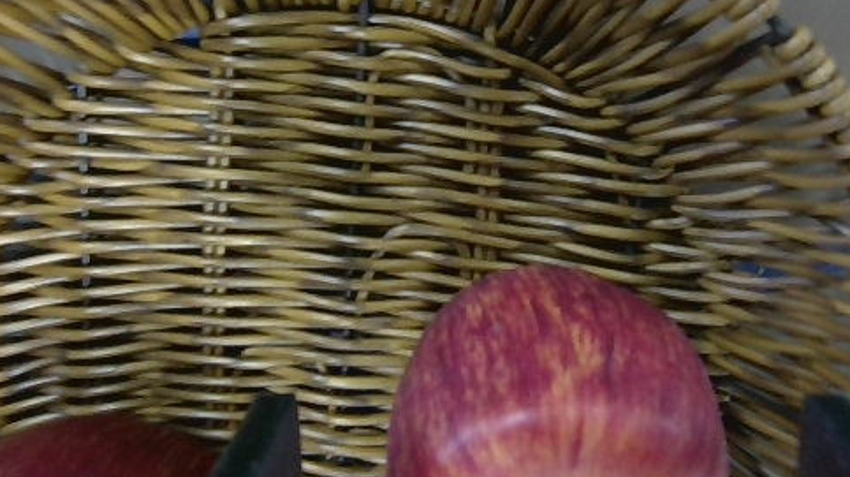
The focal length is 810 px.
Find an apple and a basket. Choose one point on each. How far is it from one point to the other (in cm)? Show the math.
Apple: at (558, 435), depth ≈ 12.5 cm
Basket: at (257, 74), depth ≈ 17.8 cm
Difference across the image ≈ 8.5 cm
Depth difference = 17.8 - 12.5 = 5.3 cm
Straight-line distance = √(difference across the image² + depth difference²) = √(8.5² + 5.3²) = 10.0 cm
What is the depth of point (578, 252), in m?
0.186
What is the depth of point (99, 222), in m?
0.182
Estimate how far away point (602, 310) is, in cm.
14.0
